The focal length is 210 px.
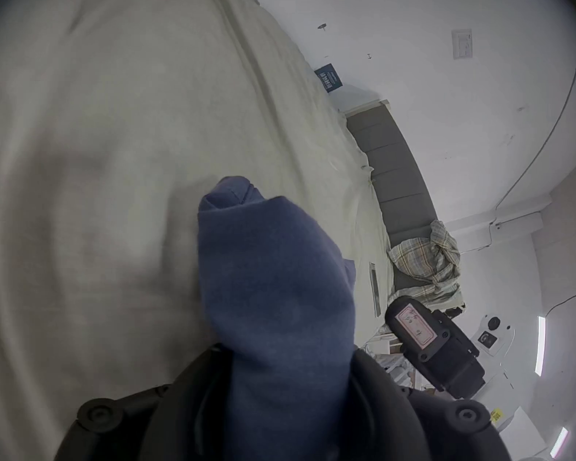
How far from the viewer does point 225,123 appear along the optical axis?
0.142m

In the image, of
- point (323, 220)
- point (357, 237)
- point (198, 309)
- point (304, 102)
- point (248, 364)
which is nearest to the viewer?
point (248, 364)

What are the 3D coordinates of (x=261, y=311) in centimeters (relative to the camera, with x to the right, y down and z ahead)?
(-0.9, 2.9, 7.1)

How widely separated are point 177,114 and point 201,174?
42 millimetres

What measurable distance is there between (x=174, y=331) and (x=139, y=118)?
0.346ft

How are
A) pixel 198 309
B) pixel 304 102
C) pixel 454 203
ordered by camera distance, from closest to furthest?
pixel 198 309 < pixel 304 102 < pixel 454 203

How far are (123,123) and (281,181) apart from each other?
152mm

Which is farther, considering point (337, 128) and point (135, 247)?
point (337, 128)

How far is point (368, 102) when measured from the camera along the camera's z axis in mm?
1130

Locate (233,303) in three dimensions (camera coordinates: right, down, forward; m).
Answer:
(-0.021, 0.027, 0.073)

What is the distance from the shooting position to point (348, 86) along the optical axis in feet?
3.354

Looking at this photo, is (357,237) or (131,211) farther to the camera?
(357,237)

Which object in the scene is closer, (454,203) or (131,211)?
(131,211)

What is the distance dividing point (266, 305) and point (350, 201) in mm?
453

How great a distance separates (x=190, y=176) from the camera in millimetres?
105

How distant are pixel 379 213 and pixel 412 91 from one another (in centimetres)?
94.2

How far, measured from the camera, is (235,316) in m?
0.071

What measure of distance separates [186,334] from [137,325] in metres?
0.025

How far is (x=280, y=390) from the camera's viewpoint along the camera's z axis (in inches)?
2.38

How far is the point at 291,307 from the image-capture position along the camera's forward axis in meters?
0.071

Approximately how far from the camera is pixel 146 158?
0.264 ft

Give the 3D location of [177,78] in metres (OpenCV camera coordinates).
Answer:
(-0.072, -0.104, 0.102)

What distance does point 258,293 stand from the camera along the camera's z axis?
7.3 cm
